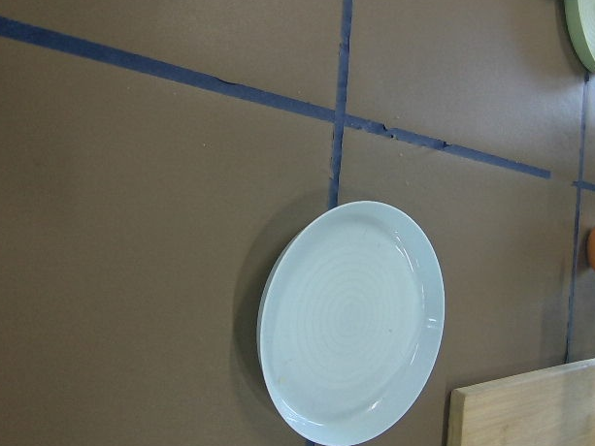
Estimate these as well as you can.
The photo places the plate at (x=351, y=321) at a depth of 0.36 m.
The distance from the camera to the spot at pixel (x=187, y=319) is 0.29 m.
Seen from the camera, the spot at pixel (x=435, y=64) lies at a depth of 0.41 m.
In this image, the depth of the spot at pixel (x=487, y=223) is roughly 0.46 m.
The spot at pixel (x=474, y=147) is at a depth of 0.45 m.
